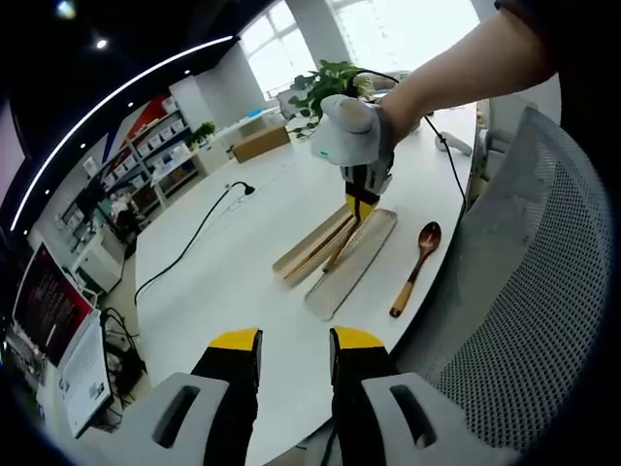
What depth does the camera see the case near column 350, row 264 at?
Answer:
0.336 meters
i need the depth for the spoon near column 417, row 264
Answer:
0.281 meters
From the camera, how far is the surface at column 268, row 181?
Answer:
0.695 meters
What is the depth value of the surface at column 417, row 196?
Answer:
0.396 meters
What distance is the surface at column 436, row 117 from the camera at?
Answer:
0.725 meters
Is the surface at column 299, row 131 located more distant from the camera compared to the surface at column 430, row 258? Write 1 for yes and 0 for no.
Answer:
1
